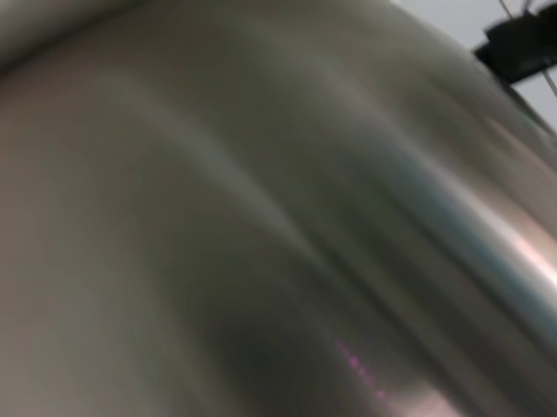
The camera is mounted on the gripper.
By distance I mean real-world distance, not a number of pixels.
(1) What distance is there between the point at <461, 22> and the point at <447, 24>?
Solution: 1.7 centimeters.
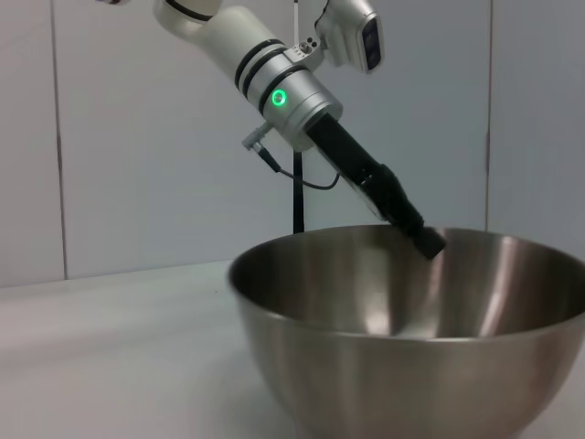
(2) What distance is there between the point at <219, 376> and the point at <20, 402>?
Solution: 15.3 centimeters.
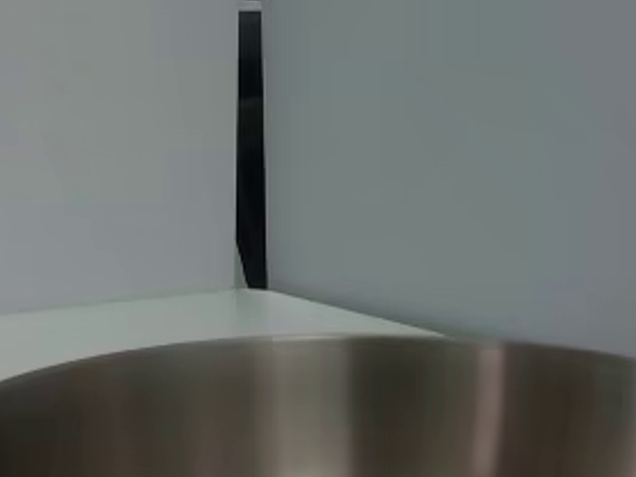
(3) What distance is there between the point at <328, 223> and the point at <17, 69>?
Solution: 24.6 centimeters.
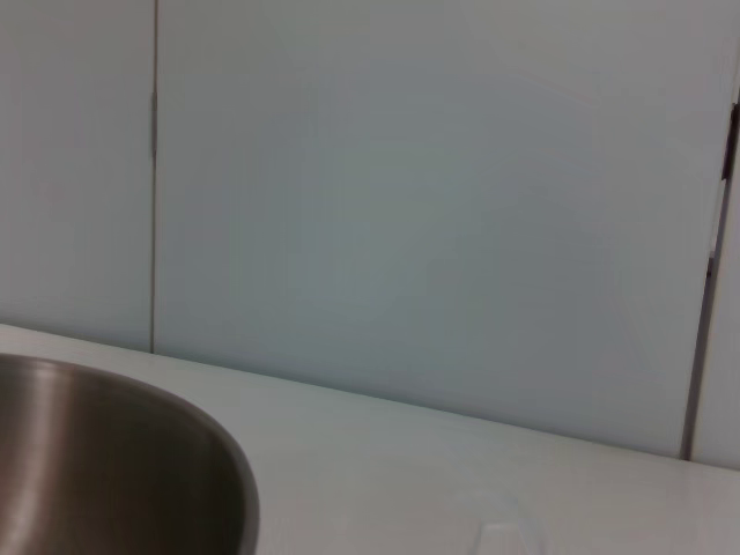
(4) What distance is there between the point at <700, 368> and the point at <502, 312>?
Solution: 12.6 centimeters.
